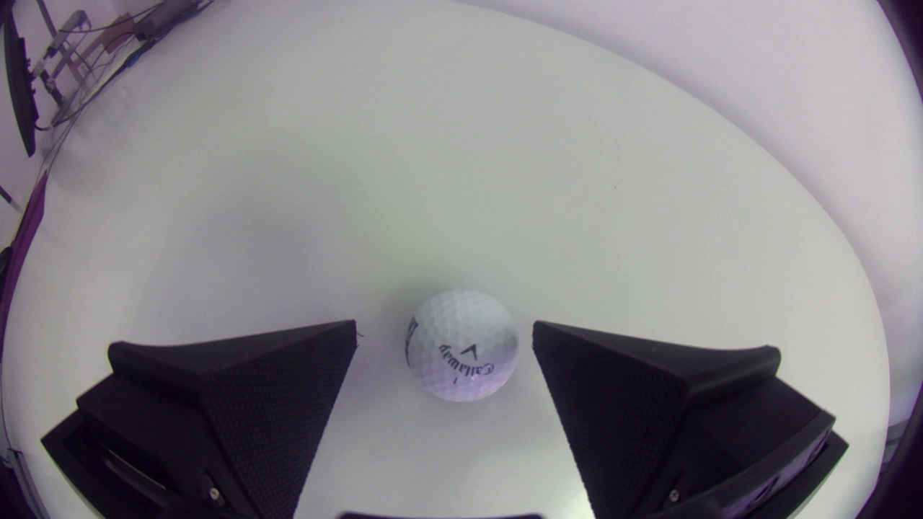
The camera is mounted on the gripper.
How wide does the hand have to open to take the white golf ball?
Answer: 3.8 cm
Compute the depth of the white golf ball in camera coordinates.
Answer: 9.8 cm
